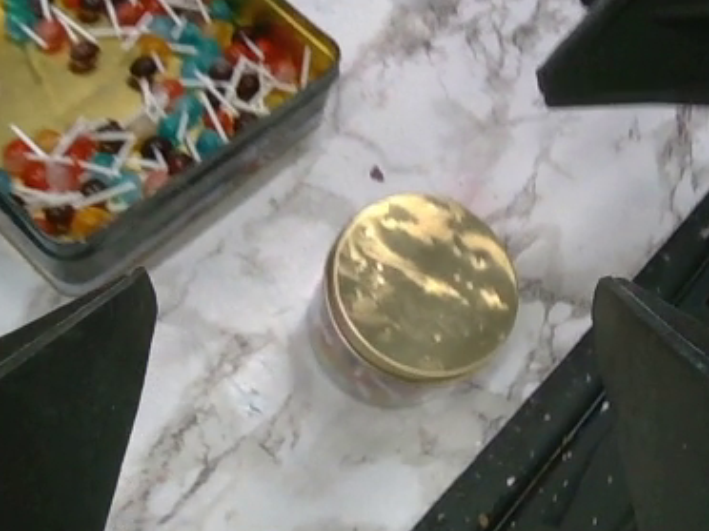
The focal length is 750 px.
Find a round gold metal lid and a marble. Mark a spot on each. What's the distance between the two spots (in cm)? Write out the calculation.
Round gold metal lid: at (424, 290), depth ≈ 31.1 cm
Marble: at (267, 490), depth ≈ 31.9 cm
Difference in the image plane ≈ 11.0 cm
Depth difference = 31.9 - 31.1 = 0.8 cm
Distance = √(difference in the image plane² + depth difference²) = √(11.0² + 0.8²) = 11.0 cm
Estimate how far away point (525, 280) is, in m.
0.406
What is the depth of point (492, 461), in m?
0.354
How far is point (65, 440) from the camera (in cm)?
11.1
